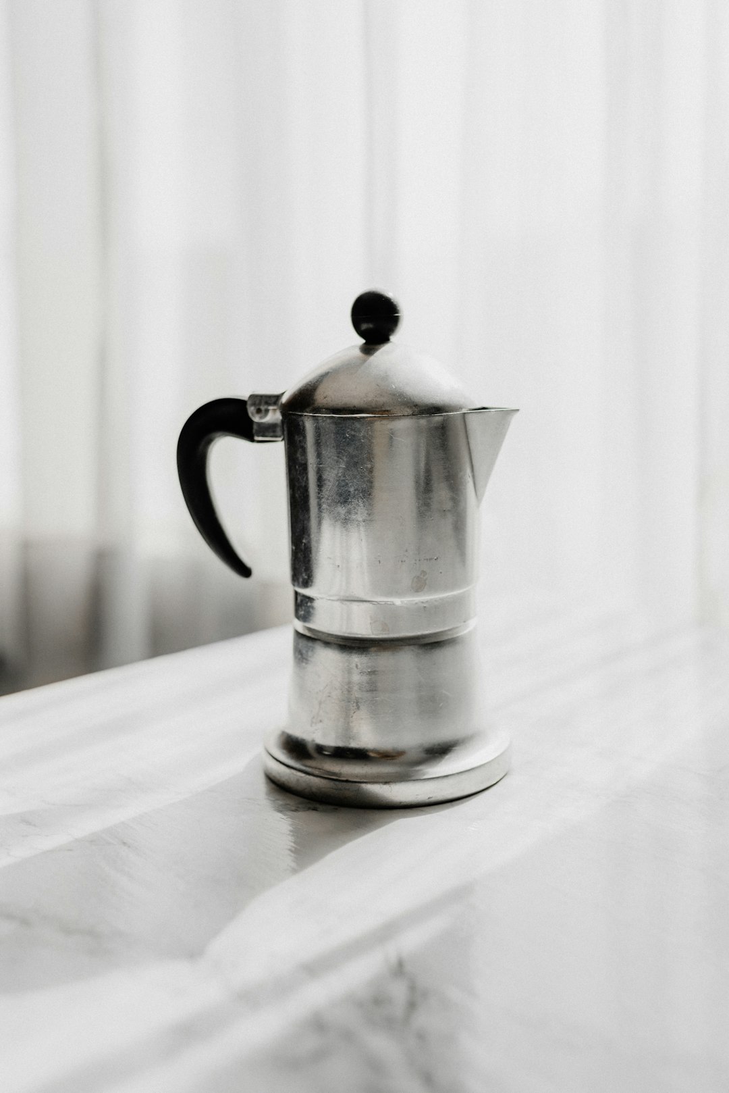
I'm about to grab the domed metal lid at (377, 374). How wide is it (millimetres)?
66 millimetres

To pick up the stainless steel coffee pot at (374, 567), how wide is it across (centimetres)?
9.3 centimetres

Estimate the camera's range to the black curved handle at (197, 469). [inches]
24.7 inches

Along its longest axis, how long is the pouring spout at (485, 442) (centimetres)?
3.9 centimetres

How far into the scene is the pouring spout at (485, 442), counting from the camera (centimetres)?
59.6 centimetres

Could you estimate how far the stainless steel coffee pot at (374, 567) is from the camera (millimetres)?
580 millimetres

